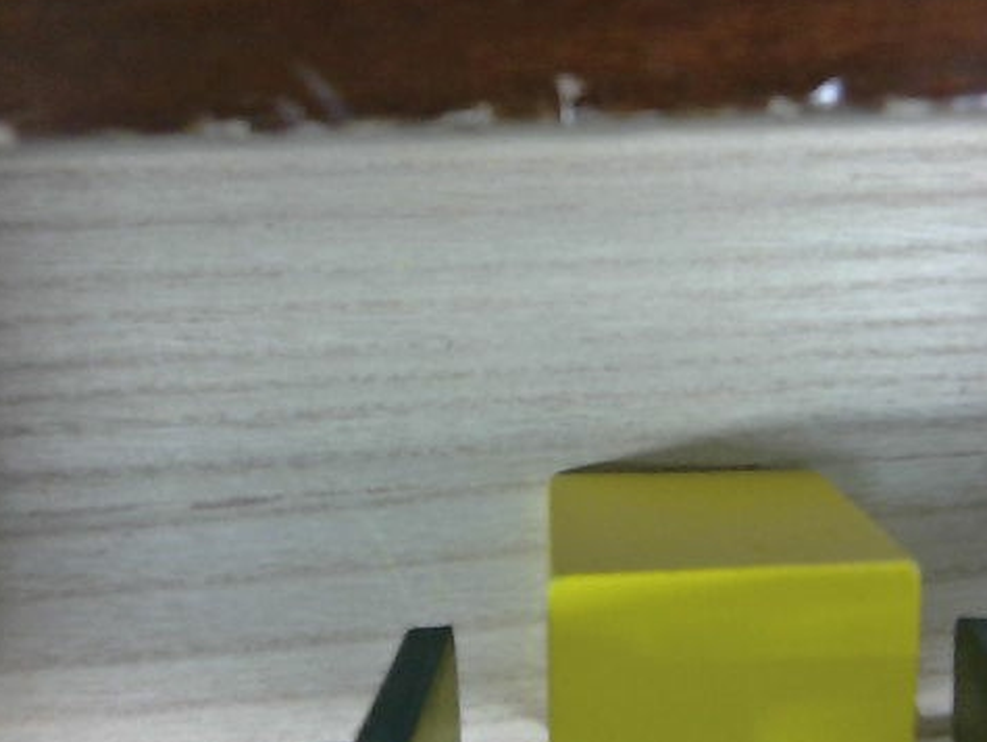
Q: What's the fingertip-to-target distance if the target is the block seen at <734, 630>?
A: 0.033 m
